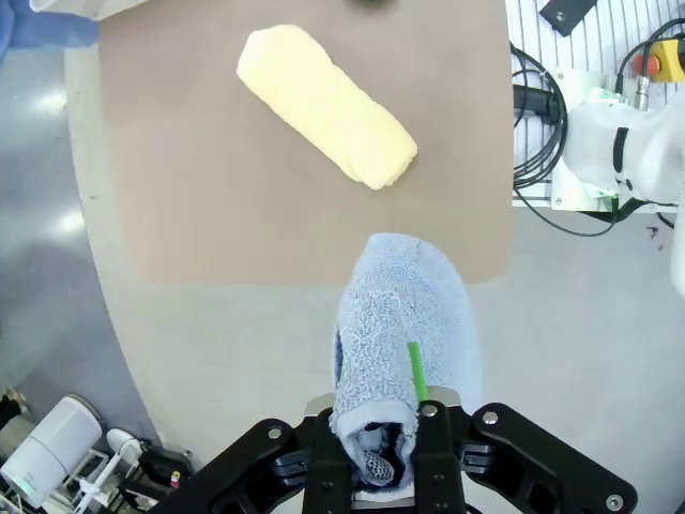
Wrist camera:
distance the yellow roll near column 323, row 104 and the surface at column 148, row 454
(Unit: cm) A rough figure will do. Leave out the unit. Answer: 261
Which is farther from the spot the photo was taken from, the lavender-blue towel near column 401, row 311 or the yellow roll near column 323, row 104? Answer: yellow roll
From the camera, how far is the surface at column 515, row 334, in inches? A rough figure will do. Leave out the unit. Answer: 57
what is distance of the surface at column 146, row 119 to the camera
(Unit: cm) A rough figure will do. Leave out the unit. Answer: 50
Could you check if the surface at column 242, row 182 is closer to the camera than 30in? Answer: yes
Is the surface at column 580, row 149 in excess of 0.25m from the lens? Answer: yes
